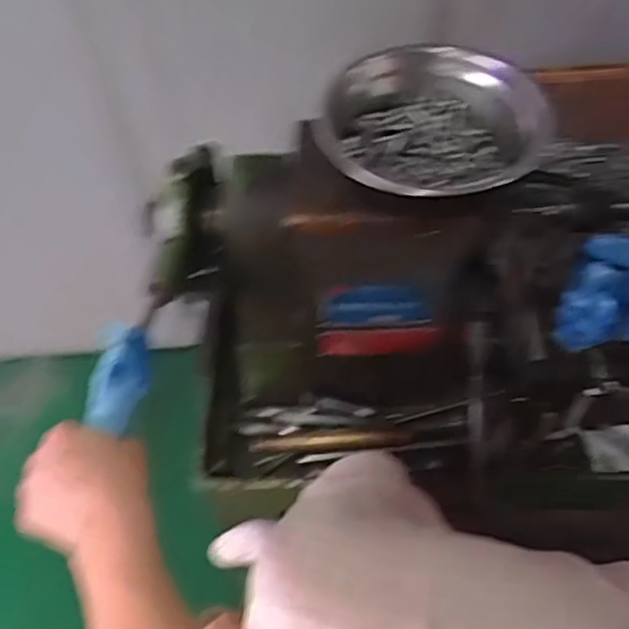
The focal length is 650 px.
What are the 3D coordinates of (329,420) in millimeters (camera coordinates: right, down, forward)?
(16, 114, 703)

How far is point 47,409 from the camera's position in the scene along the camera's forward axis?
4.806ft

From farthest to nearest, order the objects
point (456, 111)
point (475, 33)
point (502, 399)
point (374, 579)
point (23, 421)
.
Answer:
1. point (23, 421)
2. point (502, 399)
3. point (475, 33)
4. point (456, 111)
5. point (374, 579)

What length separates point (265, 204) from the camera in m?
0.577

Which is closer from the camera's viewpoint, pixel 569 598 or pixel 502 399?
pixel 569 598

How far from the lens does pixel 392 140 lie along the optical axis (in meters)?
0.530

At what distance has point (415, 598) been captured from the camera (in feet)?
1.300

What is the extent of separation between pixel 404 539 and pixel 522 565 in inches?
3.30

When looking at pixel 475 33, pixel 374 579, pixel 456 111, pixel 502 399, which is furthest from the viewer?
pixel 502 399

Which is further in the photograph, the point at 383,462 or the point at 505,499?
the point at 505,499

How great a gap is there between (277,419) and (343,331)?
14.7cm

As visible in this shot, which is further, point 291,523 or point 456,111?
point 456,111

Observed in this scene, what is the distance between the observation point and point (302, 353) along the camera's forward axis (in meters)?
0.652

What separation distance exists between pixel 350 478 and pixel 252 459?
0.193 meters

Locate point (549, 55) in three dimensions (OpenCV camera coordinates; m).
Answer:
(0.282, -0.311, 0.784)

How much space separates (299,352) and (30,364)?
41.05 inches

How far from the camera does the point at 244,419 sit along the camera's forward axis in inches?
28.27

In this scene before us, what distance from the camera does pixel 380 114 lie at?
54.6 cm

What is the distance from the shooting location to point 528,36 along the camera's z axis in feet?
2.323

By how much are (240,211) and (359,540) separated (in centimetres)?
30.6

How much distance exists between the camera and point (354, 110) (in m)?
0.545

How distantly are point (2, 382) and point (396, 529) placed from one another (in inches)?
50.84

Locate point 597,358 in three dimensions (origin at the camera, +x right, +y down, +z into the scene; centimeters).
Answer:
(23.3, 3.7, 53.9)
